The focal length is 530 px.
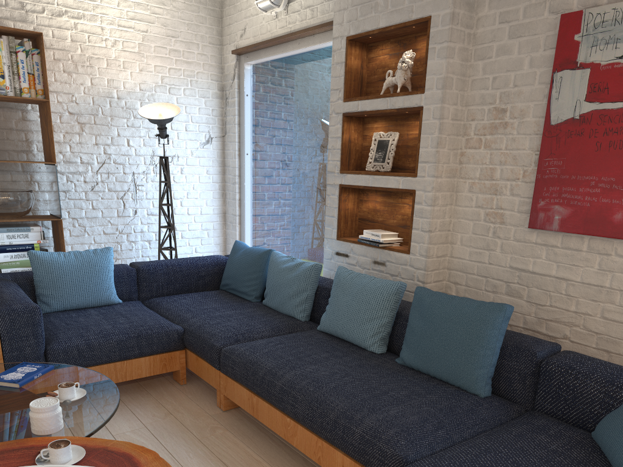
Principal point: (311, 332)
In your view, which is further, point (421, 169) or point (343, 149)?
point (343, 149)

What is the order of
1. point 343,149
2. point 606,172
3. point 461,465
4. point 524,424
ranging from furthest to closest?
point 343,149
point 606,172
point 524,424
point 461,465

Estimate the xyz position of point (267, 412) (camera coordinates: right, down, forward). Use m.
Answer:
(-0.22, 0.40, 2.65)

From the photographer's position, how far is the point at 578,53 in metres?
2.35

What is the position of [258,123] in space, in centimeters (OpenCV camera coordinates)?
(-46, -185, 469)

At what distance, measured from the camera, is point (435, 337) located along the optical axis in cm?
250

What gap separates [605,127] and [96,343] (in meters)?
2.77

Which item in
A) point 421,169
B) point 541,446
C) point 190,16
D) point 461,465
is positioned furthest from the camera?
point 190,16

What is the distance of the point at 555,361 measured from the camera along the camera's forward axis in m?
2.23

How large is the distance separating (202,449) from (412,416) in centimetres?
112

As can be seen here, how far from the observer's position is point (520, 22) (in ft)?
8.43

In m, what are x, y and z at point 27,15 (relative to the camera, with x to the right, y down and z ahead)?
(-2.08, -2.32, 3.87)

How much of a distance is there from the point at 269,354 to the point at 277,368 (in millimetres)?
170

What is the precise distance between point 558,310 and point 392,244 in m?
1.09

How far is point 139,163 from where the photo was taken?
462cm

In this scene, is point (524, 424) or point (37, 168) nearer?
point (524, 424)

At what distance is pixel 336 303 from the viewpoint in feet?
10.1

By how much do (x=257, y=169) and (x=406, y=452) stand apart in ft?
11.7

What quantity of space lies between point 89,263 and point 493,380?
8.58 ft

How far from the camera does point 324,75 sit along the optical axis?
3.90 meters

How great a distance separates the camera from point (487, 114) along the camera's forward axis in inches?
110

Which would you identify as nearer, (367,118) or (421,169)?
(421,169)

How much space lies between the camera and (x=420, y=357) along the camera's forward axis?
257 cm
